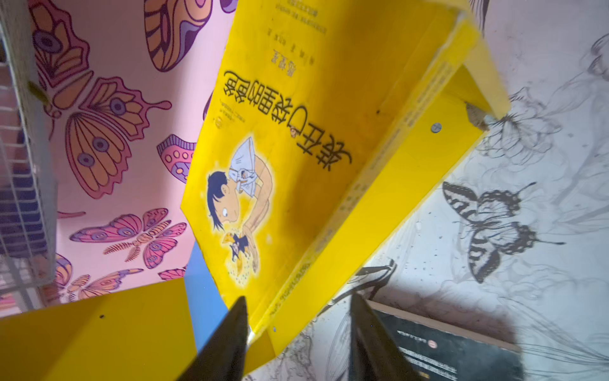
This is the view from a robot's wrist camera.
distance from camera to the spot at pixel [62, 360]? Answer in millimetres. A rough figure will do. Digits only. 297
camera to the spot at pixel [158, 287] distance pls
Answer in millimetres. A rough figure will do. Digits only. 414
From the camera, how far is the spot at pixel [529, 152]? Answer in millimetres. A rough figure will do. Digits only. 177
